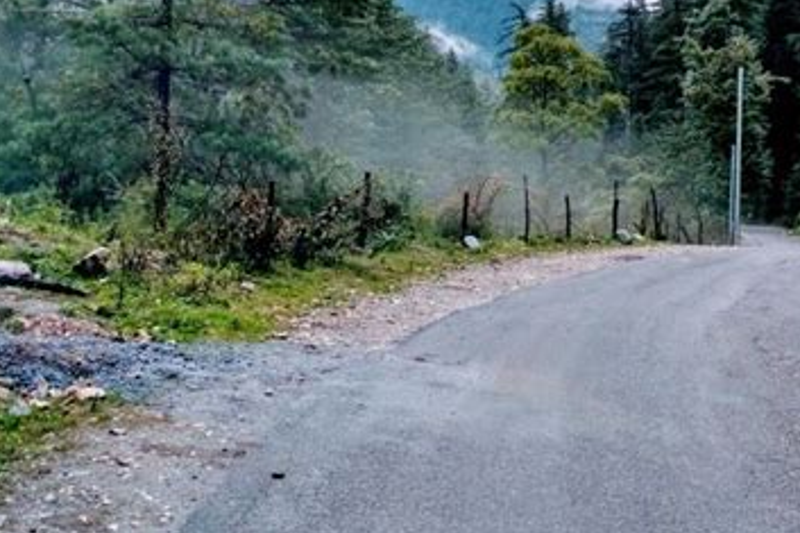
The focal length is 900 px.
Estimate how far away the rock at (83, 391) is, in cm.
579.7
